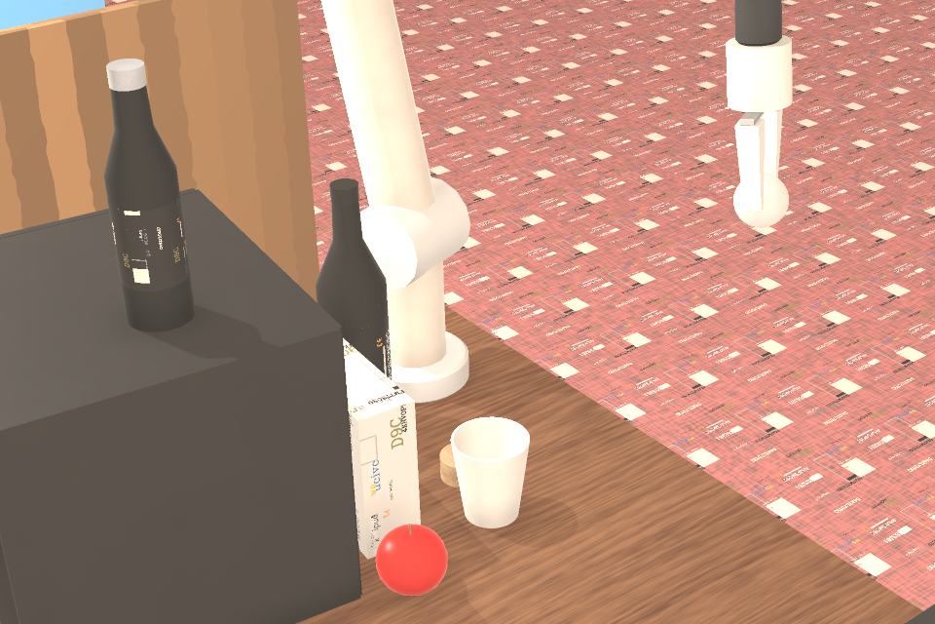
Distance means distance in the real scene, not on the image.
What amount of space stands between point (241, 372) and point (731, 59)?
0.518m

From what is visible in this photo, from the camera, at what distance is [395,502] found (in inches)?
56.97

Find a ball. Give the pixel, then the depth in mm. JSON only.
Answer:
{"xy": [770, 204], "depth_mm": 1364}

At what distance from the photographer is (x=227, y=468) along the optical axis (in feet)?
4.145

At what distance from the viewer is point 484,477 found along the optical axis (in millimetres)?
1456

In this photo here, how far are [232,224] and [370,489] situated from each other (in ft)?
0.968

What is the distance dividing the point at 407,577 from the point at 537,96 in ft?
10.180

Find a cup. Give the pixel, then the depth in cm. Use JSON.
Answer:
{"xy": [495, 479], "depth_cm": 145.7}

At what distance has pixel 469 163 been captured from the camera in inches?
154.00

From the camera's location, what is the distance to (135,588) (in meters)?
1.267

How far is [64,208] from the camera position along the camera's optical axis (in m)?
1.913

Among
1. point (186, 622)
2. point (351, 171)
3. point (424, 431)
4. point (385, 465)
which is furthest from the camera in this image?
point (351, 171)

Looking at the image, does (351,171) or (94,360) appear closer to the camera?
(94,360)

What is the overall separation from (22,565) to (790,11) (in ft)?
13.889

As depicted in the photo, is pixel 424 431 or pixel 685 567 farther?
pixel 424 431

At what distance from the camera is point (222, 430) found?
1.244 m

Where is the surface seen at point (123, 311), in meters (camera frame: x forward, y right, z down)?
(1.302, -0.305, 0.000)

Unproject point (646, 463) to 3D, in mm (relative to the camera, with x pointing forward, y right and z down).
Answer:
(1591, 194, 164)

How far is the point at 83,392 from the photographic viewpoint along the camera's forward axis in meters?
1.185
